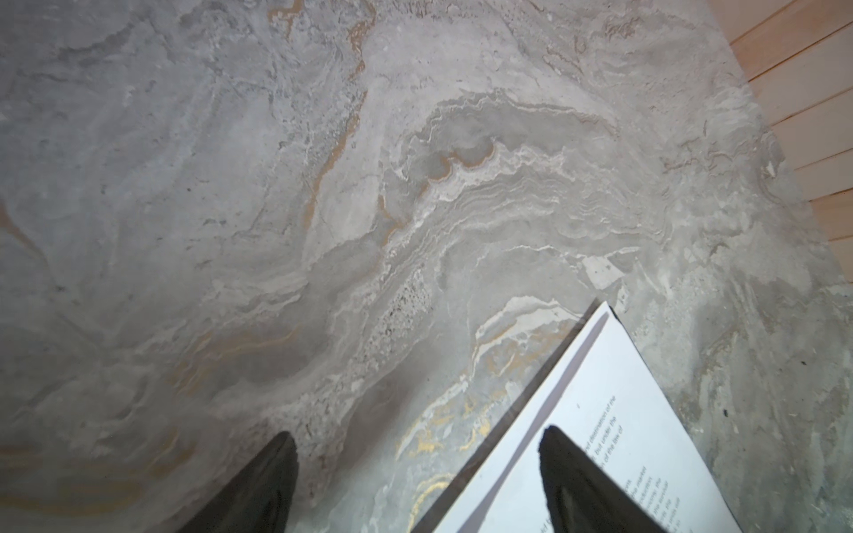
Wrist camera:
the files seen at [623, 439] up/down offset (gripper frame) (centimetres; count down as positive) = 6.2
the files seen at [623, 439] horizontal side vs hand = right
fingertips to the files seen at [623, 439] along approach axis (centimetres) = 4.6
